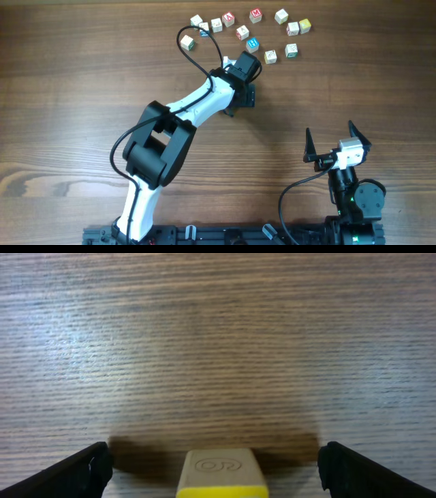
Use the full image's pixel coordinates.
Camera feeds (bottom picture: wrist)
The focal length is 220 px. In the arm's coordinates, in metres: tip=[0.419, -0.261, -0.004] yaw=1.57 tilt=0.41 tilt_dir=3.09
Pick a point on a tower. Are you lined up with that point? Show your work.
Tower: at (221, 472)
Going straight down, the gripper lands at: (216, 453)
Error right in the image ≈ 0.001 m
Error up in the image ≈ 0.000 m
Image right, in the arm's axes = (cos(yaw), sin(yaw)) = (cos(1.57), sin(1.57)) = (0.001, 1.000)
Image up, in the arm's axes = (-sin(yaw), cos(yaw)) = (-1.000, 0.001)
Move = error right × image right + error up × image up = 0.001 × (0.001, 1.000) + 0.000 × (-1.000, 0.001) = (0.000, 0.001) m
New position = tip + move = (0.419, -0.261) + (0.000, 0.001) = (0.419, -0.260) m
Distance to move = √(0.000² + 0.001²) = 0.001 m
Lined up (within 0.02 m)? 0.001 < 0.02, so yes
